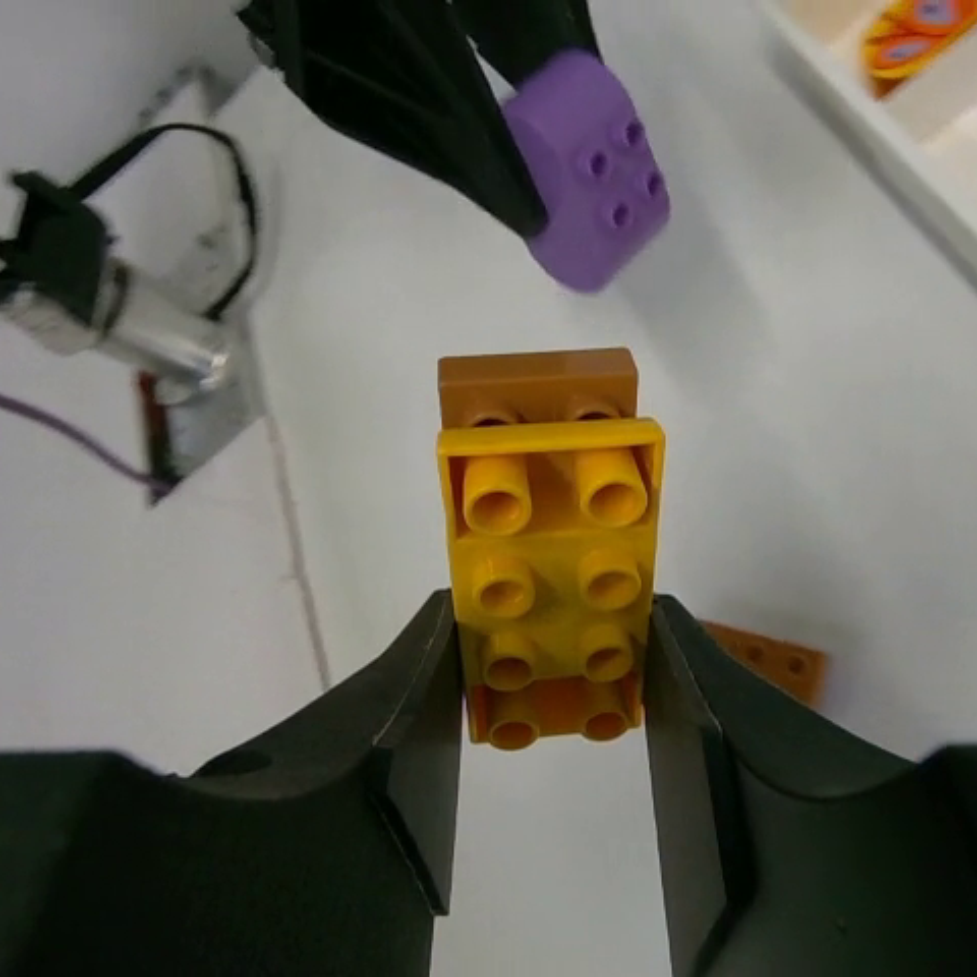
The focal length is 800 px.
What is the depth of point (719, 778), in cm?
7.6
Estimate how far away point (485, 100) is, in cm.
21.1
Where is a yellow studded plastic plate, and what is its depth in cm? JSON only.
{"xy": [552, 530], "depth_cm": 11.8}
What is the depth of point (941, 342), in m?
0.319
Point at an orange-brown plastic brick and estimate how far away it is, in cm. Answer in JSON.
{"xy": [538, 377], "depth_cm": 12.1}
